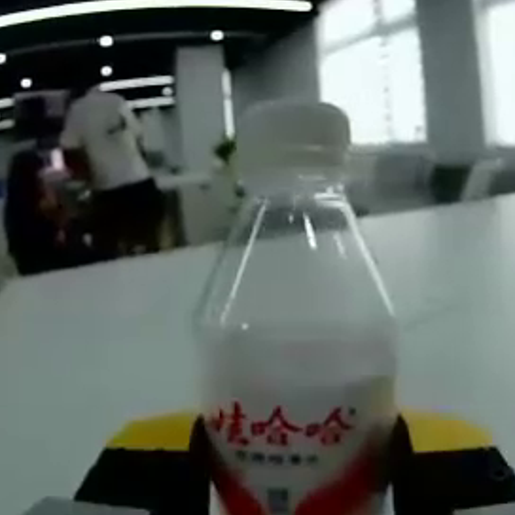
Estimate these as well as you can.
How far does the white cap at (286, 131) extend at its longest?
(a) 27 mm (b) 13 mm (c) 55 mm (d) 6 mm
a
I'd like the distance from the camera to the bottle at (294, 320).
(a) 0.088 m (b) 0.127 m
a
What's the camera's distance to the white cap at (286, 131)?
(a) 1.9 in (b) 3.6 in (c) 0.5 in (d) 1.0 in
b
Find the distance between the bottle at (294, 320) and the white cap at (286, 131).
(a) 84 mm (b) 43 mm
b
